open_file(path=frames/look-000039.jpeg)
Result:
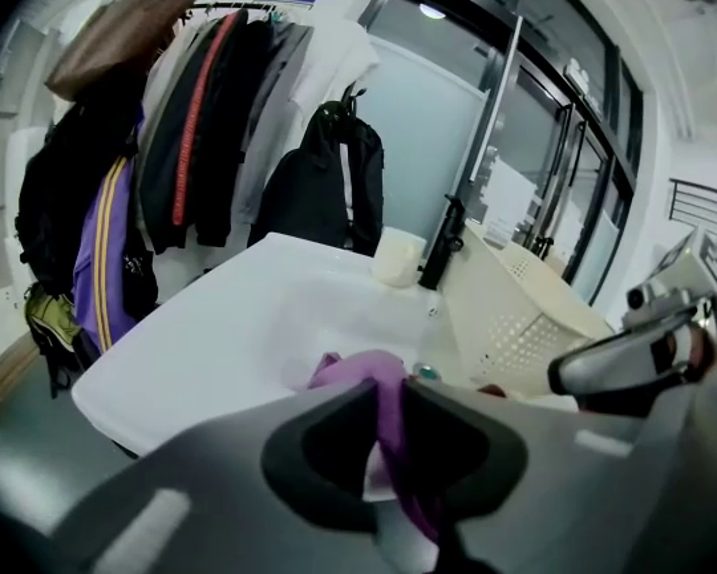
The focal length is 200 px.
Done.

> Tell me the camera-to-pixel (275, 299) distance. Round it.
24 centimetres
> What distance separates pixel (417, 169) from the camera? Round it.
106 centimetres
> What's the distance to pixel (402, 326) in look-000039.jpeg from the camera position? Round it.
38 centimetres
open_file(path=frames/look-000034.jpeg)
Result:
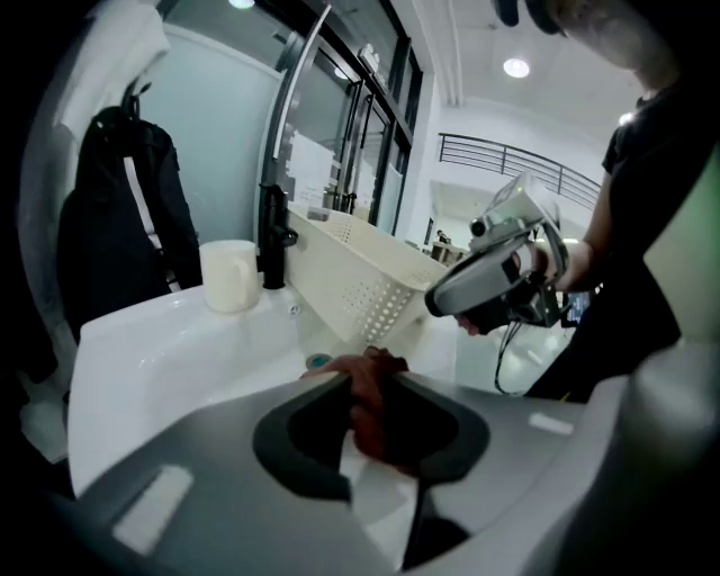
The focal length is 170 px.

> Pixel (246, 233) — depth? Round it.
95 centimetres
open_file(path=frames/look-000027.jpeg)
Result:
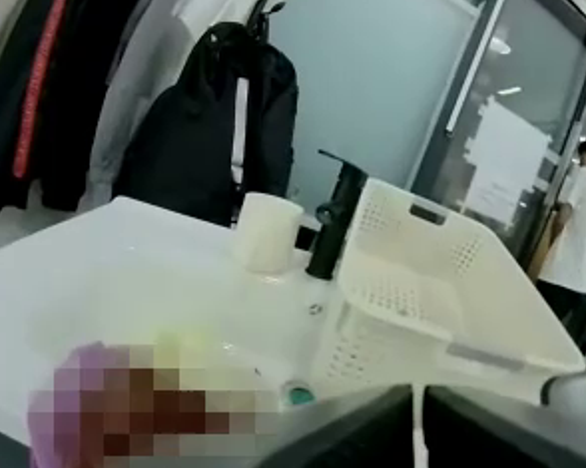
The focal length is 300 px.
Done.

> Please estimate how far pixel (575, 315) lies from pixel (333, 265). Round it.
224 centimetres
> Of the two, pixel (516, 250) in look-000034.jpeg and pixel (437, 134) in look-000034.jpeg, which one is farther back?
Pixel (437, 134) in look-000034.jpeg
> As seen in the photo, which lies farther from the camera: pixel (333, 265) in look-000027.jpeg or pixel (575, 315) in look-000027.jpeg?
Pixel (575, 315) in look-000027.jpeg
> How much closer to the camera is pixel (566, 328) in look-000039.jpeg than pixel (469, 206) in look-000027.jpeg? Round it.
112 centimetres
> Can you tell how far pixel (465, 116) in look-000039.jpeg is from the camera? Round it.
91 centimetres
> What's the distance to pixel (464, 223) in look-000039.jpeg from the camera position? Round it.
35 centimetres
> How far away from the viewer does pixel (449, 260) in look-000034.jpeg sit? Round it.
201 centimetres
